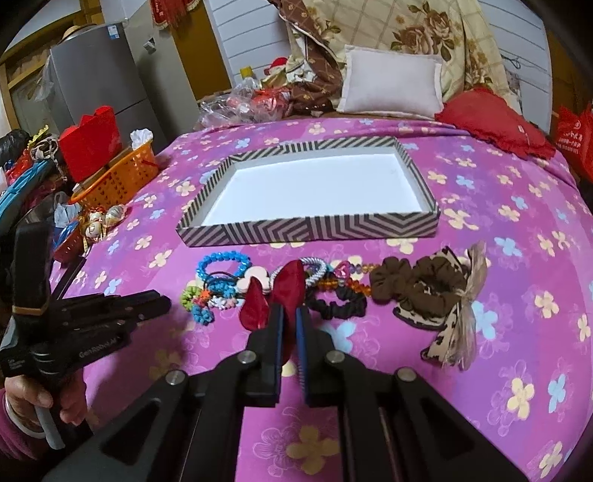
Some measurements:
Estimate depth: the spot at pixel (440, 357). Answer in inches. Close to 4.8 inches.
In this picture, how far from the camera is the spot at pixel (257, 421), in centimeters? The depth is 13.5 centimeters.
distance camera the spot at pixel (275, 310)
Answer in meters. About 0.113 meters.
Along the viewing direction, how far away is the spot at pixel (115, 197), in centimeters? Depth: 49.7 centimeters.
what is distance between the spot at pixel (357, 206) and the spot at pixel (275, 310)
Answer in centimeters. Looks like 21.9 centimeters.
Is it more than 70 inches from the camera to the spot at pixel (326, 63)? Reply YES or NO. NO
